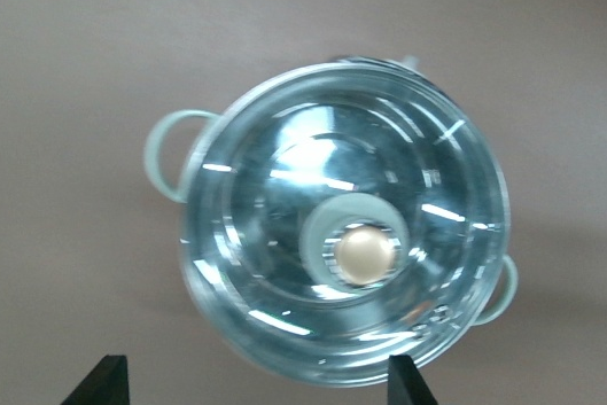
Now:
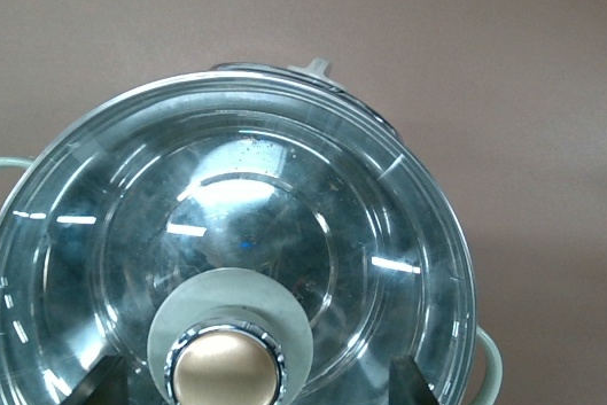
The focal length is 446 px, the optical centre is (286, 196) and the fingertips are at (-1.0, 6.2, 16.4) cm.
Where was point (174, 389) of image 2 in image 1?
[334, 260]
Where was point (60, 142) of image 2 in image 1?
[245, 104]
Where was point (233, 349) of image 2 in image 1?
[373, 237]
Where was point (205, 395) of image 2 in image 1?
[357, 264]
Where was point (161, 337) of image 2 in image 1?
[318, 234]
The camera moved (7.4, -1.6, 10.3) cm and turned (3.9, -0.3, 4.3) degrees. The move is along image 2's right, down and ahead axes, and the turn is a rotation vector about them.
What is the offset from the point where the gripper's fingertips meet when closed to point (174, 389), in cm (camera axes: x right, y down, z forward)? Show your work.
Same point in image 1: (334, 260)
Lens distortion: small
With the camera's turn undone = (334, 260) rotated by (-3.9, 0.3, -4.3) degrees = (343, 287)
Parallax in x = 343 - 174 = 169 px
Pixels from centre = 343 - 286 = 57 px
Depth = (focal length · move right - pixels from centre · move ahead) / parallax = (446 · 7.4 - 57 · 10.3) / 169 = (3300.4 - 587.1) / 169 = 2713.3 / 169 = 16.1 cm
Right of the camera = (x - centre x) · depth / focal length = (174 - 286) · 16.1 / 446 = -4.0 cm
Down from the camera = (y - centre y) · depth / focal length = (389 - 196) · 16.1 / 446 = 7.0 cm
From the fingertips = (right, down, depth) - fingertips = (-4.0, 7.0, 16.1) - (-1.0, 6.2, 16.4) = (-3.0, 0.8, -0.3) cm
Would closing now pinch that exact spot? maybe
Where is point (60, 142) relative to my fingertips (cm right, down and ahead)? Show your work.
Same point in image 1: (245, 104)
Lens distortion: small
With the camera's turn undone = (245, 104) rotated by (-3.9, 0.3, -4.3) degrees = (242, 138)
Parallax in x = 242 - 60 = 182 px
Pixels from centre = 242 - 286 = -44 px
Depth = (focal length · move right - pixels from centre · move ahead) / parallax = (446 · 7.4 - (-44) · 10.3) / 182 = (3300.4 - (-453.2)) / 182 = 3753.6 / 182 = 20.6 cm
Right of the camera ≈ -10.6 cm
Down from the camera ≈ -2.5 cm
From the fingertips = (right, down, depth) - fingertips = (-10.6, -2.5, 20.6) - (-1.0, 6.2, 16.4) = (-9.6, -8.7, 4.2) cm
Would closing now pinch that exact spot? no
